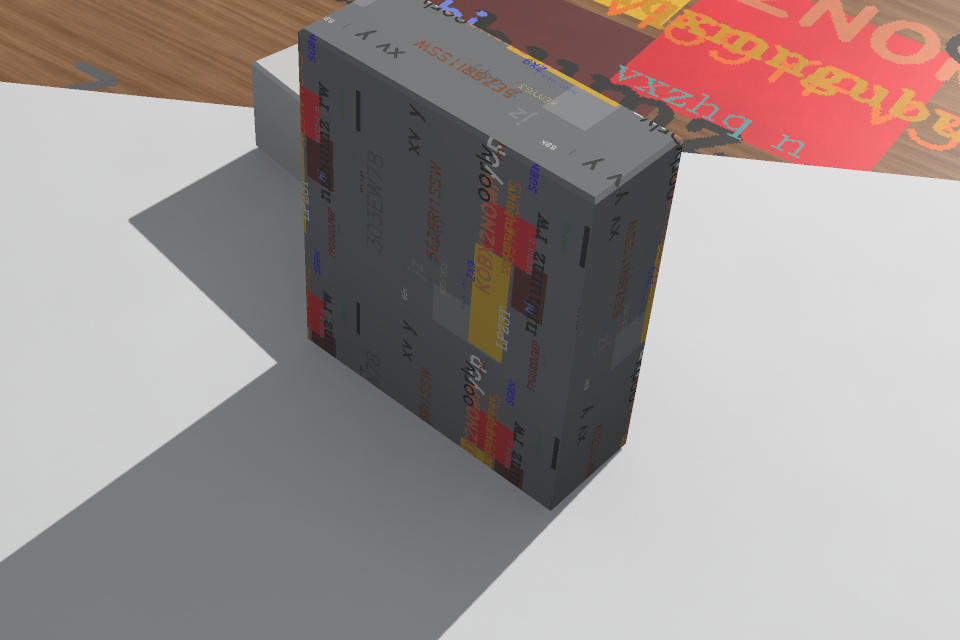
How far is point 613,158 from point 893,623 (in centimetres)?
11.1

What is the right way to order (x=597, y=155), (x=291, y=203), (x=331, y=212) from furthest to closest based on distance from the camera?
(x=291, y=203), (x=331, y=212), (x=597, y=155)

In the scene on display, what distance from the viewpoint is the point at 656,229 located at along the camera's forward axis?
275mm

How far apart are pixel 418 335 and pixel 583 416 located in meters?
0.039

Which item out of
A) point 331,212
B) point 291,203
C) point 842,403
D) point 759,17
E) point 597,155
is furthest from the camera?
point 759,17

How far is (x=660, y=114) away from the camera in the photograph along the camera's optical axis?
1.356 feet

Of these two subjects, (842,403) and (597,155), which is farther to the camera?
(842,403)

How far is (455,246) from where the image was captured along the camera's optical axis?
28.3cm

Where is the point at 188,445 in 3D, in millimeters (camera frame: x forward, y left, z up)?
(315, 62, -27)

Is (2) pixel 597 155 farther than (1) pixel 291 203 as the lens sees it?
No

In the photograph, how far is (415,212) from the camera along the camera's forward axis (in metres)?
0.286

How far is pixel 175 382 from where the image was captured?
1.076 feet

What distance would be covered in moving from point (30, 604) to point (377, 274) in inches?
3.68

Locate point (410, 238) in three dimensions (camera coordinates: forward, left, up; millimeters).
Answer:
(291, 14, 16)

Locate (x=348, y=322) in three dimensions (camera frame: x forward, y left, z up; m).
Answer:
(0.323, 0.029, -0.001)

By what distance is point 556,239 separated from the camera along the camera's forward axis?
261 millimetres

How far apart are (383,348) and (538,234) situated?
0.067m

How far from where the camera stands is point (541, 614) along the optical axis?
290 mm

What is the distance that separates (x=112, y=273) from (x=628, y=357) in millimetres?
130

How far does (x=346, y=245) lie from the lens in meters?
0.308

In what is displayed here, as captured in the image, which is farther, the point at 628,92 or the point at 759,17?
the point at 759,17

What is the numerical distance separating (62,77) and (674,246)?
0.573 feet

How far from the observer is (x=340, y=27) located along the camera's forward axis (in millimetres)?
282
